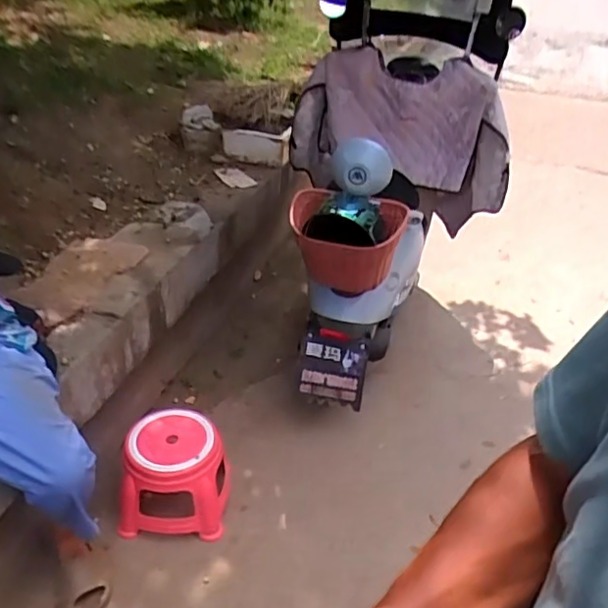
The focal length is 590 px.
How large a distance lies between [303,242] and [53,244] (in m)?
0.976

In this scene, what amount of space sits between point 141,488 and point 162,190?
55.06 inches

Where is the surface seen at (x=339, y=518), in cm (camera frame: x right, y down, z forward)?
(10.9, 65.2, 176.1)

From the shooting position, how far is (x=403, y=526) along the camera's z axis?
1.788 metres

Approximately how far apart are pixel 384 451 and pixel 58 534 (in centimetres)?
104.8

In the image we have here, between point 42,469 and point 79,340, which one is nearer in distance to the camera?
point 42,469

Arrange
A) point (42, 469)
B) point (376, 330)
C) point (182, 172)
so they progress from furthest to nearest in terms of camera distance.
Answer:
1. point (182, 172)
2. point (376, 330)
3. point (42, 469)

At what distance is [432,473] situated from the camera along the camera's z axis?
6.447ft

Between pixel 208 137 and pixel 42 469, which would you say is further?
pixel 208 137

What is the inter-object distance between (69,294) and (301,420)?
0.864 m

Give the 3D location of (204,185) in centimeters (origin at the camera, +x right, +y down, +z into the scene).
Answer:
(-44.4, -52.6, 263.2)

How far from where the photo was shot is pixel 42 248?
6.581 feet

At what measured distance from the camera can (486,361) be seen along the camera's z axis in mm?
2438

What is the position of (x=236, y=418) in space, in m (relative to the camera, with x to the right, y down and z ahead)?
(-0.230, 0.391, 1.990)

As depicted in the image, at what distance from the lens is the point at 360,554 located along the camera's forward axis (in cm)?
167.0

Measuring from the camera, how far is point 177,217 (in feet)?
7.596

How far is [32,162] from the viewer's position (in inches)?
92.08

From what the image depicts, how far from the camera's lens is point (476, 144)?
7.506ft

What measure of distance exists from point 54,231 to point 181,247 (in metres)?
0.461

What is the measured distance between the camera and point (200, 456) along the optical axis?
1.602 meters

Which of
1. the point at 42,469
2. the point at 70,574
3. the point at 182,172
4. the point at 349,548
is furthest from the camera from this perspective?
the point at 182,172

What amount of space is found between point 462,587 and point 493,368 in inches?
83.23
